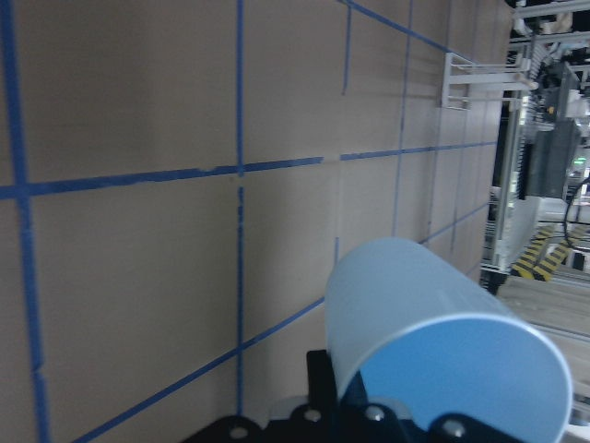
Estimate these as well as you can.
How far is the point at (40, 251) from me, looking through this camera? Roughly is fine.
=> 345mm.
Please compare the point at (327, 306) and the point at (179, 147) and say which is nearer to the camera.
=> The point at (327, 306).
In the actual world, the point at (132, 123) is how far from the point at (327, 306)? Roughly is fine.
=> 300mm.
Am I right that the point at (102, 405) is closer to the camera than the point at (475, 294), or not? True or false?
=> False.
How far away from the viewer does the point at (132, 123) sit? Roughly is fine.
=> 396mm.
